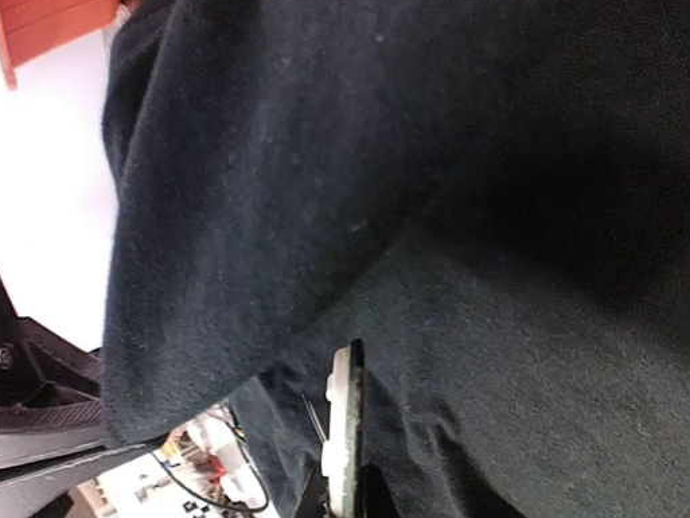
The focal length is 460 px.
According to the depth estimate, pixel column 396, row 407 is 18 centimeters from the camera.
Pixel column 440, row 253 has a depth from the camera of 13 centimeters.
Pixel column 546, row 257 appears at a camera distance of 10 centimeters.
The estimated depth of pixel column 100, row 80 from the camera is 46 centimeters.
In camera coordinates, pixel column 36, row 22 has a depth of 23 centimeters.
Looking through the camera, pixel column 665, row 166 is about 7 centimeters away.
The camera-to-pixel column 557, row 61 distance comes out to 8 centimeters.
